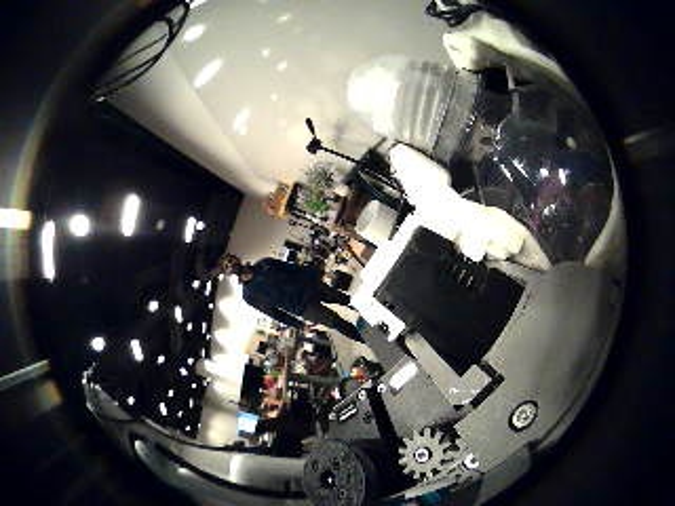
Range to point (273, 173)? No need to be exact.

210 cm.

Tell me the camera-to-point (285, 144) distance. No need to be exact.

115 cm.

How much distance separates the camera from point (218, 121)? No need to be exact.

92 cm.

